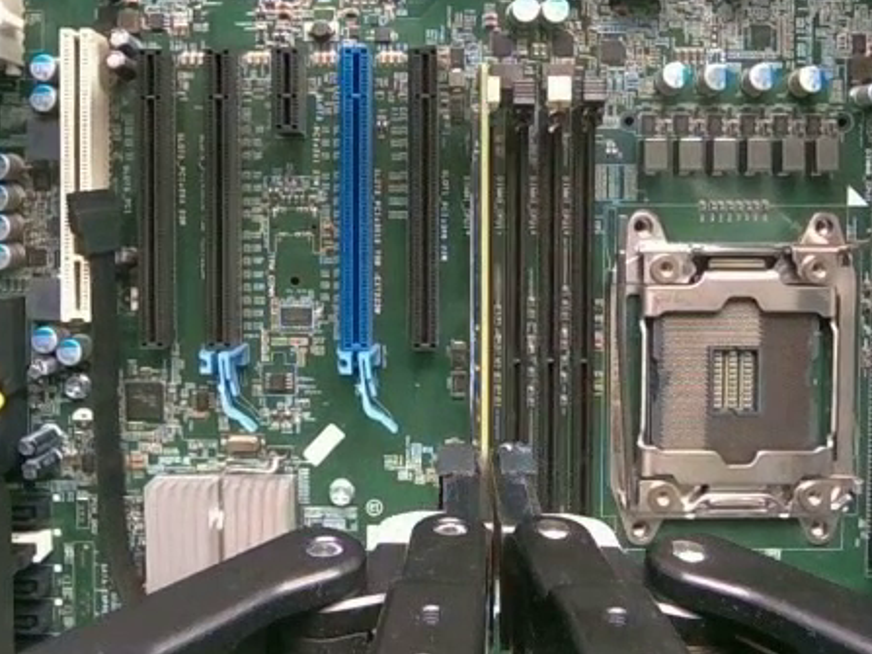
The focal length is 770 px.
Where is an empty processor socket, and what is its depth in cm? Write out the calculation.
Position in the image: (734, 360)
Endpoints: (733, 245), (733, 516)
Span in pixels = 516 - 245 = 271 px
True span ≈ 8.4 cm
Distance from the camera = focal length × true span / span in pixels = 770 × 8.4 / 271 = 23.9 cm
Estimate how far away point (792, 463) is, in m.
0.235
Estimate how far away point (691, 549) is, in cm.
10.2
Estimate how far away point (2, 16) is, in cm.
22.0
